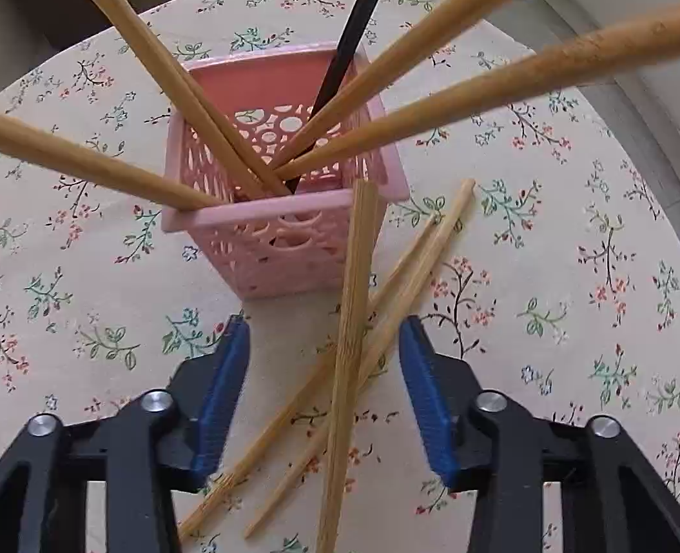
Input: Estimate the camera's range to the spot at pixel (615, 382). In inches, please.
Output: 7.8 inches
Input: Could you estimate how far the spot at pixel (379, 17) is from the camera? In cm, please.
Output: 27.7 centimetres
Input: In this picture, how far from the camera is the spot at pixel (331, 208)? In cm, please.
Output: 11.6 centimetres
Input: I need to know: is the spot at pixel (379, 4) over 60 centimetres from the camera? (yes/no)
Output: no
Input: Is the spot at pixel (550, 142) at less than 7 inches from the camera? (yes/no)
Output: no
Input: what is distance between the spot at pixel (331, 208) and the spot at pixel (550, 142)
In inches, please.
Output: 8.7 inches
